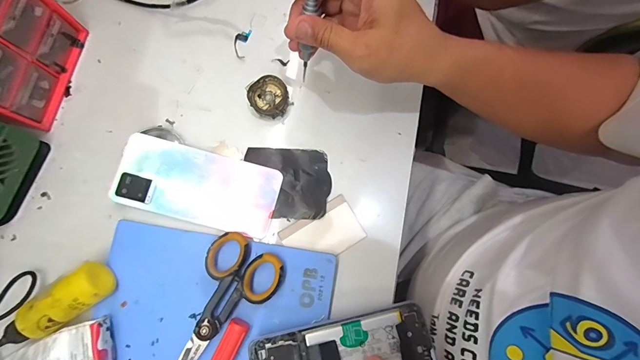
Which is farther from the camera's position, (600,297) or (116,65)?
(116,65)

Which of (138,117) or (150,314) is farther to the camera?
(138,117)

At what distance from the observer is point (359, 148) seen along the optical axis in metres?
0.352

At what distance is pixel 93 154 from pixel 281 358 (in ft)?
0.933

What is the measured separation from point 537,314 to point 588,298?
55mm

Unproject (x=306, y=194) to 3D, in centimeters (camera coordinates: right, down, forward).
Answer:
(-1.4, 1.5, 34.0)

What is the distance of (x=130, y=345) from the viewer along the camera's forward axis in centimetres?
31.0

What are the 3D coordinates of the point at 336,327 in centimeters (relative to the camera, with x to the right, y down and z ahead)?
(1.5, 13.3, 29.9)

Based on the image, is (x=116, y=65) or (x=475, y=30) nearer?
(x=116, y=65)

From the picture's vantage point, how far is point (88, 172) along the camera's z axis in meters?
0.348

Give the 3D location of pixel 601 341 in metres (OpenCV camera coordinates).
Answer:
(0.176, 0.101, 0.205)

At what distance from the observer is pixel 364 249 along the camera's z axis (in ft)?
1.092

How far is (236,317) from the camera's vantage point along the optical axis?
0.309 m

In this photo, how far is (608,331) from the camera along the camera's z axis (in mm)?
204

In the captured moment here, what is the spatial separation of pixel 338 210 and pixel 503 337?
0.586 feet

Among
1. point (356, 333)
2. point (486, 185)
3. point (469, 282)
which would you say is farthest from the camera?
point (486, 185)

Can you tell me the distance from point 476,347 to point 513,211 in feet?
0.620

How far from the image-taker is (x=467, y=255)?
0.356 metres

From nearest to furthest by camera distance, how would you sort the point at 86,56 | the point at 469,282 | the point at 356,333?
the point at 356,333 → the point at 469,282 → the point at 86,56

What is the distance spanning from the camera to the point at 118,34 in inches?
14.86

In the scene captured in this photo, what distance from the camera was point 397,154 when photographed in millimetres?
352

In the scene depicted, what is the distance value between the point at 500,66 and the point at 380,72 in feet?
0.376

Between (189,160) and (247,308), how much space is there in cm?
16.0
